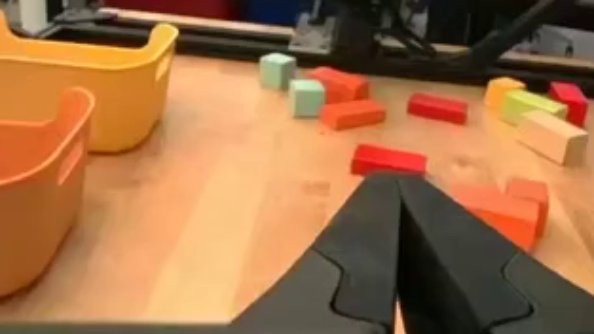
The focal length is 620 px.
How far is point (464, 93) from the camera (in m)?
0.68
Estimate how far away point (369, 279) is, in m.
0.07
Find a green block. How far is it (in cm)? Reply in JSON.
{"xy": [306, 93], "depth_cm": 55.5}
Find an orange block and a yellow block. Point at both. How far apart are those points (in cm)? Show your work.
Orange block: at (350, 114), depth ≈ 54.4 cm
Yellow block: at (501, 86), depth ≈ 64.7 cm
Offset in the image plane ≈ 16.5 cm
Depth offset = 64.7 - 54.4 = 10.3 cm
Total distance = sqrt(offset in the image plane^2 + depth offset^2) = sqrt(16.5^2 + 10.3^2) = 19.5 cm
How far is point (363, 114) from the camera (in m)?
0.55
